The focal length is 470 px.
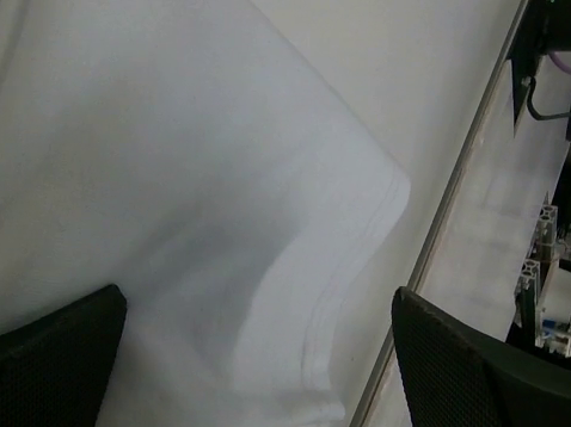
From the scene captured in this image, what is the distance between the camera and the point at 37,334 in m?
0.100

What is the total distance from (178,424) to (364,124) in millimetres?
182

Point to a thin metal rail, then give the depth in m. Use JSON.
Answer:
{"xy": [439, 217], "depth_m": 0.408}

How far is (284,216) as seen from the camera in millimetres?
207

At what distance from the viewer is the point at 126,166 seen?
14.2 cm

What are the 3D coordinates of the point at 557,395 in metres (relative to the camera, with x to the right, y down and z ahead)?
(0.039, 0.026, 0.066)

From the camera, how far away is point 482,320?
65.6cm

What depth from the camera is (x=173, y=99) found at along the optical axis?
0.499 feet

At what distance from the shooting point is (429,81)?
13.10 inches

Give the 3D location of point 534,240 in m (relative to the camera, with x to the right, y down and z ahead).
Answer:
(0.497, 0.054, 0.943)

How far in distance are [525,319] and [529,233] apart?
23.5 centimetres

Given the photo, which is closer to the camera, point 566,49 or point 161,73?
point 161,73

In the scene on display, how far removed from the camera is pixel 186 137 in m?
0.159

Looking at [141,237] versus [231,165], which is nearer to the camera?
[141,237]

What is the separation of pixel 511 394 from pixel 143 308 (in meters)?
0.119

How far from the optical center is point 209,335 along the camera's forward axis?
0.183 meters

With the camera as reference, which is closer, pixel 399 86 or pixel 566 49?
pixel 399 86
